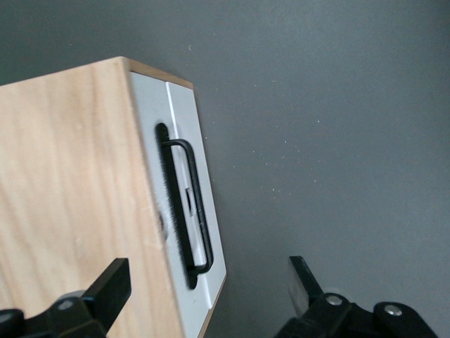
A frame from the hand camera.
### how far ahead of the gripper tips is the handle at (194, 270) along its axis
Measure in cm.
The handle at (194, 270) is 16.8 cm ahead.

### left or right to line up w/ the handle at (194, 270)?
Pretty sure it's left.

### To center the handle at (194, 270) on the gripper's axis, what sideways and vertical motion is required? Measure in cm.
Shift 3.1 cm to the left and 7.5 cm down.

